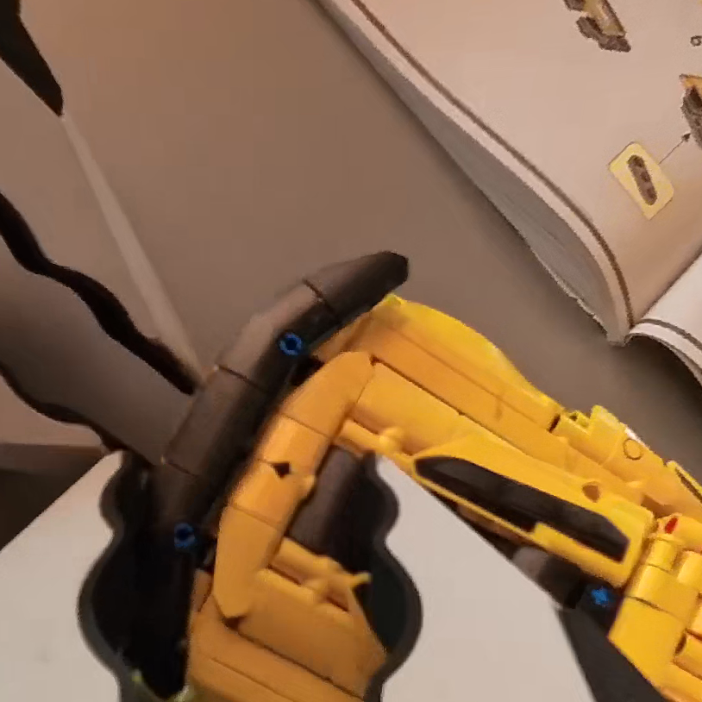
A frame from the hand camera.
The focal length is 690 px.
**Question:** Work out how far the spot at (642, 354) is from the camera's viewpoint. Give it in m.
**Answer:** It's roughly 0.257m from the lens.

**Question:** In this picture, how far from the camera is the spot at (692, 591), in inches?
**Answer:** Looks like 6.2in.

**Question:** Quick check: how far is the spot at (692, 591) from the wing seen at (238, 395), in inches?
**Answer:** Just about 4.3in.

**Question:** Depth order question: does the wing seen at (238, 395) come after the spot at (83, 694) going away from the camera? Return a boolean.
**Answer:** true

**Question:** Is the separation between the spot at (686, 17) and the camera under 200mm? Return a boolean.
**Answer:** false

